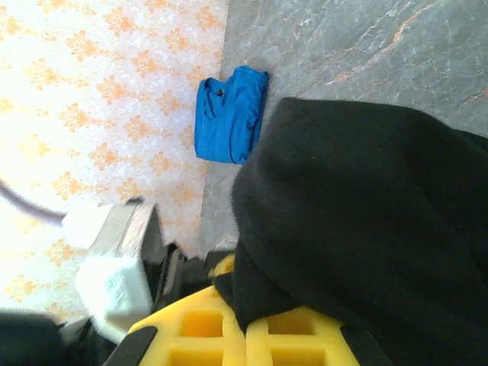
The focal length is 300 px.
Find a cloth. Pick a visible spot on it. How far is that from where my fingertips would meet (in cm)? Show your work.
Where the fingertips would meet: at (248, 292), depth ≈ 9.3 cm
Cloth: at (231, 106), depth ≈ 54.2 cm
Forward = object depth - fingertip depth = 54.2 - 9.3 = 44.9 cm
Right of the fingertips ≈ -2.9 cm
Down from the fingertips ≈ -17.0 cm
Distance = √(forward² + right² + down²) = √(44.9² + (-2.9)² + (-17.0)²) = 48.1 cm
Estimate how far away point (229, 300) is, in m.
0.075
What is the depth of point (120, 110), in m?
0.641
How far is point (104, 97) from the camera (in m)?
0.622
